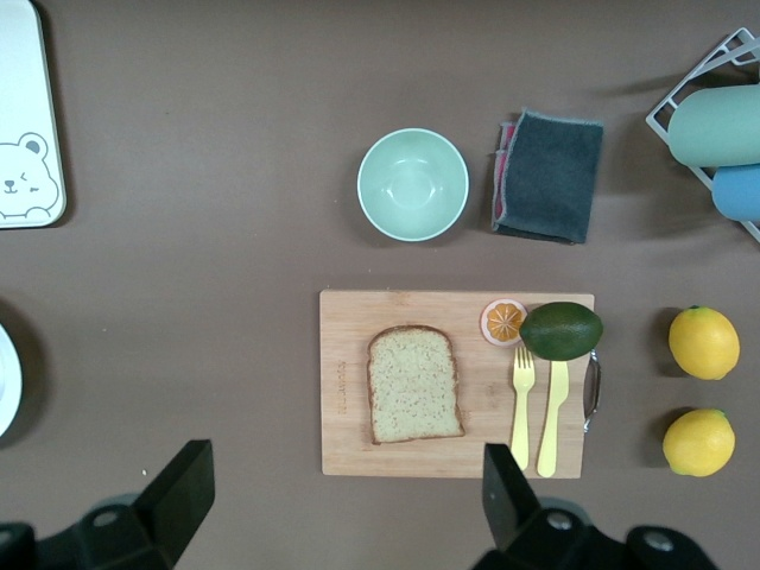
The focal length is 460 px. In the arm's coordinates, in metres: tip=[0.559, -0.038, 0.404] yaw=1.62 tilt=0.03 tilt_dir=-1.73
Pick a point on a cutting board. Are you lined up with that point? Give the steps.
Cutting board: at (352, 315)
Spot straight below the gripper: (381, 300)
Gap right in the image ≈ -0.037 m
Gap up in the image ≈ -0.017 m
Image right, in the arm's axes = (cos(yaw), sin(yaw)) = (cos(1.62), sin(1.62)) = (-0.049, 0.999)
Image up, in the arm's axes = (-sin(yaw), cos(yaw)) = (-0.999, -0.049)
Move = gap right × image right + gap up × image up = -0.037 × (-0.049, 0.999) + (-0.017) × (-0.999, -0.049) = (0.019, -0.036) m
Goal = tip + move = (0.559, -0.038) + (0.019, -0.036) = (0.578, -0.074) m
Distance to move = √(0.019² + (-0.036)²) = 0.041 m
Lined up (within 0.02 m)? 0.041 ≥ 0.02, so no
